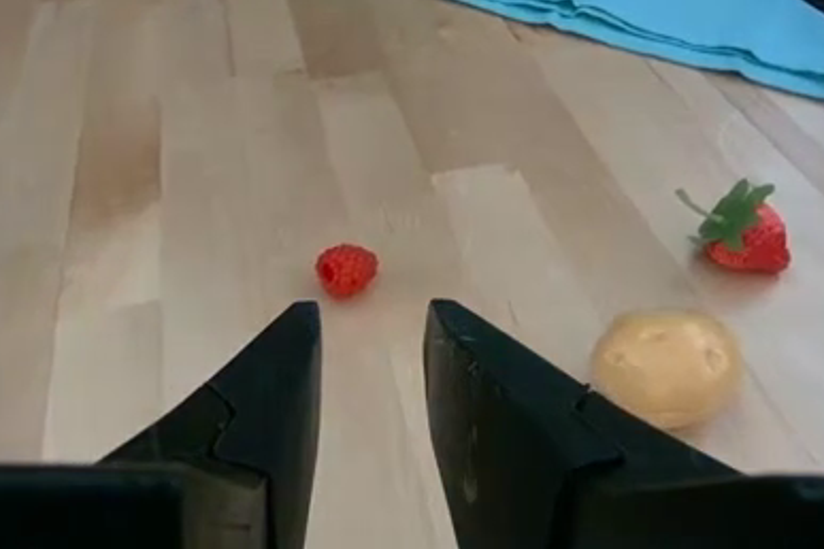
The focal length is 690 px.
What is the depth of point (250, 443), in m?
0.062
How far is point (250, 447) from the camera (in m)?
0.062
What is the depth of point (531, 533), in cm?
6.6
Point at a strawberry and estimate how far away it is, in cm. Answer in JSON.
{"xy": [744, 230], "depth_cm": 29.1}
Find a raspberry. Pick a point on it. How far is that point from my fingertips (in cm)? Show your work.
Where the fingertips would meet: pixel (376, 331), depth ≈ 11.0 cm
Raspberry: pixel (345, 267), depth ≈ 29.9 cm
Forward = object depth − fingertip depth = 29.9 − 11.0 = 18.9 cm
Right of the fingertips ≈ 0.4 cm
Down from the fingertips ≈ 0.5 cm
Straight-line distance = √(forward² + right² + down²) = √(18.9² + 0.4² + 0.5²) = 18.9 cm
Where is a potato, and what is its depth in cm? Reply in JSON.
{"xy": [665, 367], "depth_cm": 23.9}
